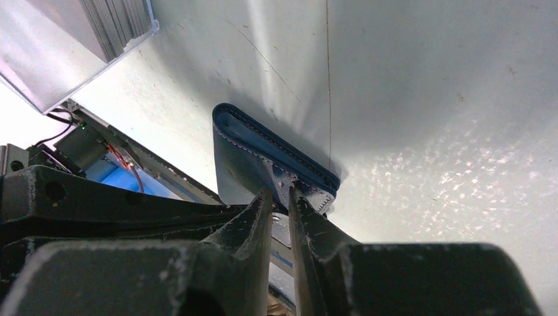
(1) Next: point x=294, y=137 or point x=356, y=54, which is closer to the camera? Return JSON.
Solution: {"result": "point x=356, y=54"}
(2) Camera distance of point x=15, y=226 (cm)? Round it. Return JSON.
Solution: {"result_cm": 10}
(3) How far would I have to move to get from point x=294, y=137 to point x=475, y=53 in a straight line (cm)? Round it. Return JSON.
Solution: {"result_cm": 8}
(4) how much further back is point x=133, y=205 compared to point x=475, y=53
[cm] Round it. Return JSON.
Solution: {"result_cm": 7}
